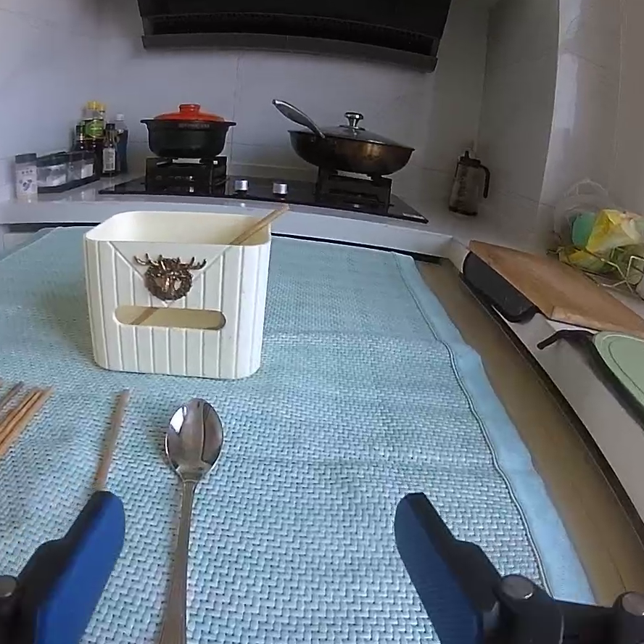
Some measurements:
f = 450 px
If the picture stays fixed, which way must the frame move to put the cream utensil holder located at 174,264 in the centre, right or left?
left

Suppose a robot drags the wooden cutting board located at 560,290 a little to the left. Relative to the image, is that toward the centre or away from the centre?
toward the centre

